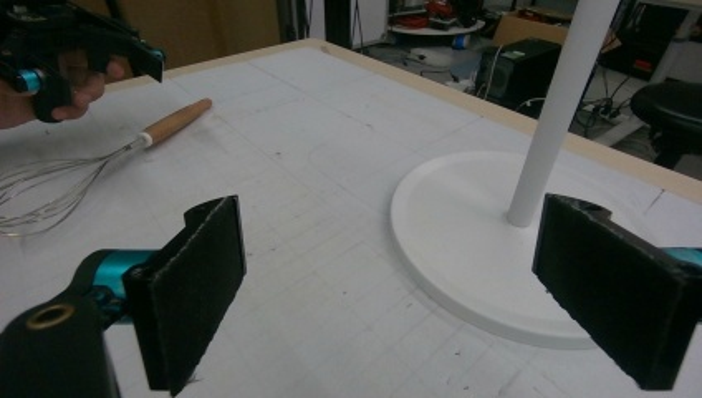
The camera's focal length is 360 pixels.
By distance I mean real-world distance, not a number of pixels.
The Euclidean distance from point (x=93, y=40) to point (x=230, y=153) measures 15.9 cm.
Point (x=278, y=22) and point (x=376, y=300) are 210.9 cm apart.
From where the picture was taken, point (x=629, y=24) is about 232.6 cm away.
